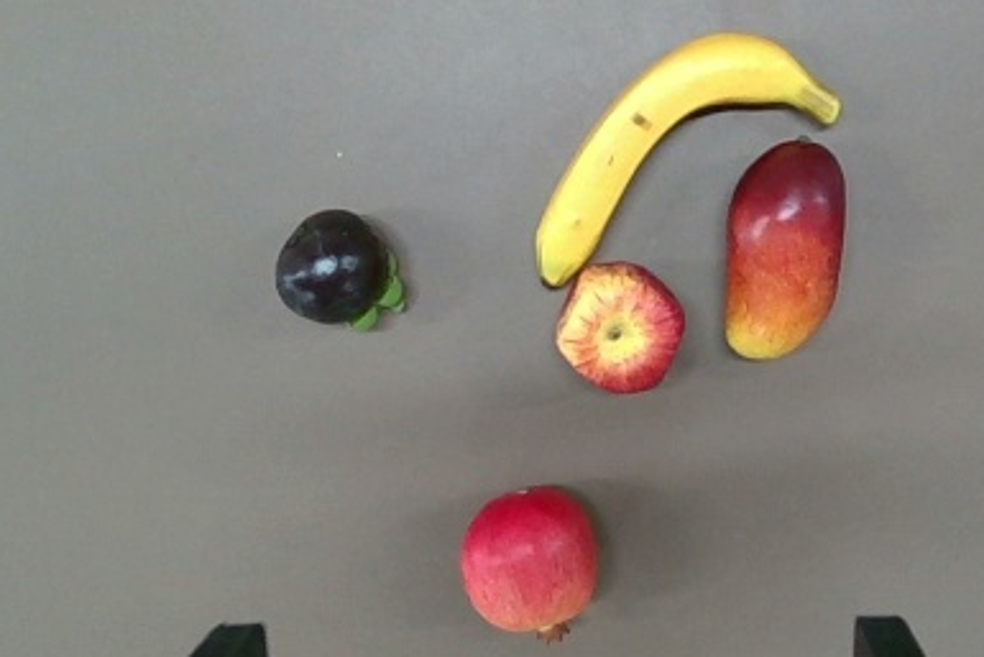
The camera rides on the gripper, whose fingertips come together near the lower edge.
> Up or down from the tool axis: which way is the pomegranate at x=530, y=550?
Go down.
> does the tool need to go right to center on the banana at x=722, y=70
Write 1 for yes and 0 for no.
1
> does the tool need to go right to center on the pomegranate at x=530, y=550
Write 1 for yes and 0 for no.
0
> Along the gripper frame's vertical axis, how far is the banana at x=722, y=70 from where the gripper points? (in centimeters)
Go 13.4 cm up.
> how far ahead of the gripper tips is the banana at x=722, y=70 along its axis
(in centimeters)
That'd be 37.6 cm.
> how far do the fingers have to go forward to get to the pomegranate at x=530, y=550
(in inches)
Roughly 14.3 in.
